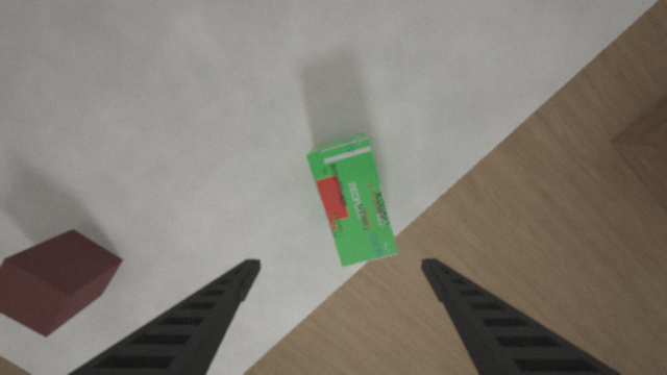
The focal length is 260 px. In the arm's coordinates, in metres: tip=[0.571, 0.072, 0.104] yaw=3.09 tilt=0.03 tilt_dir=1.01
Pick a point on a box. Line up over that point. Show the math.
Box: pixel (352, 199)
Spot straight below the gripper: (341, 206)
Gap right in the image: about 0.008 m
Gap up in the image: about 0.004 m
Image right, in the arm's axes = (cos(yaw), sin(yaw)) = (cos(3.09), sin(3.09)) = (-0.999, 0.052)
Image up, in the arm's axes = (-sin(yaw), cos(yaw)) = (-0.052, -0.999)
Move = gap right * image right + gap up * image up = 0.008 * (-0.999, 0.052) + 0.004 * (-0.052, -0.999) = (-0.008, -0.004) m
New position = tip + move = (0.571, 0.072) + (-0.008, -0.004) = (0.563, 0.068) m
Length of the move = sqrt((-0.008)^2 + (-0.004)^2) = 0.009 m
Lined up already (within 0.02 m)? 0.009 < 0.02, so yes
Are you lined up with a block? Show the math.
Block: pixel (54, 280)
Spot straight below the gripper: (341, 206)
Gap right in the image: about -0.230 m
Gap up in the image: about -0.063 m
Image right, in the arm's axes = (cos(yaw), sin(yaw)) = (cos(3.09), sin(3.09)) = (-0.999, 0.052)
Image up, in the arm's axes = (-sin(yaw), cos(yaw)) = (-0.052, -0.999)
Move = gap right * image right + gap up * image up = -0.230 * (-0.999, 0.052) + (-0.063) * (-0.052, -0.999) = (0.233, 0.051) m
New position = tip + move = (0.571, 0.072) + (0.233, 0.051) = (0.804, 0.123) m
Length of the move = sqrt(0.233^2 + 0.051^2) = 0.239 m
Lined up (within 0.02 m)? 0.239 >= 0.02, so no
